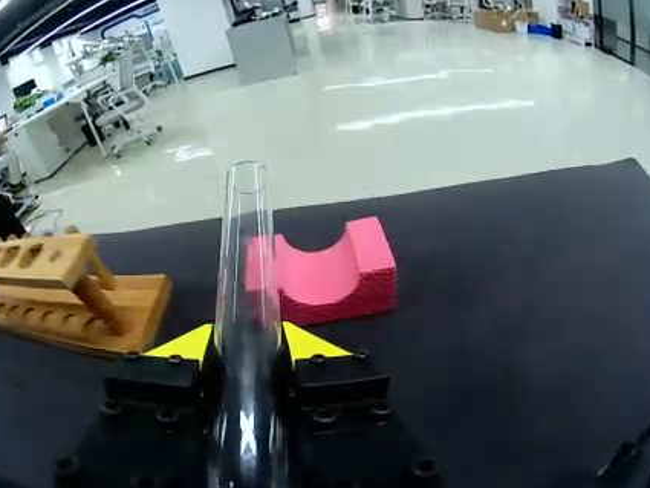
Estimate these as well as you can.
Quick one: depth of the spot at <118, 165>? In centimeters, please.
234.5 centimeters
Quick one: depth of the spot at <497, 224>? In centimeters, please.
22.4 centimeters
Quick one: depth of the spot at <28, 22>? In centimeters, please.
277.5 centimeters
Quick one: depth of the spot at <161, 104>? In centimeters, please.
354.0 centimeters
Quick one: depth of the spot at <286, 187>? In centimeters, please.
173.1 centimeters
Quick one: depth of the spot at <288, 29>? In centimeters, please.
316.4 centimeters
